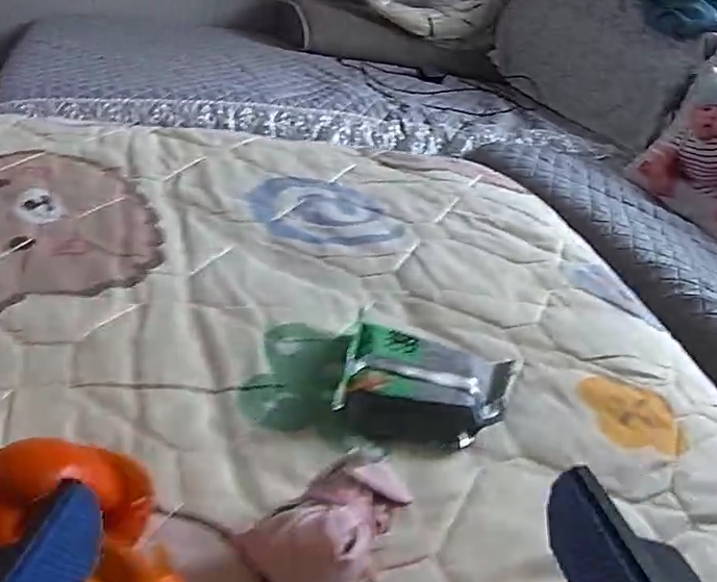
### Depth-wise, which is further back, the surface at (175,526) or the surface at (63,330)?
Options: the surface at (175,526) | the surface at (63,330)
the surface at (63,330)

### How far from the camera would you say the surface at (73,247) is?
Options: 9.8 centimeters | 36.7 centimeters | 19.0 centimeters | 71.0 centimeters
36.7 centimeters

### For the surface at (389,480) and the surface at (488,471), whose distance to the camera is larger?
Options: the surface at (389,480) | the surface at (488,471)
the surface at (488,471)

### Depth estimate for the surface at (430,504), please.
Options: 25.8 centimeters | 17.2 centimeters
25.8 centimeters

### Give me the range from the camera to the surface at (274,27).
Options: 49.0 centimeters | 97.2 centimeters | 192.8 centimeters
192.8 centimeters

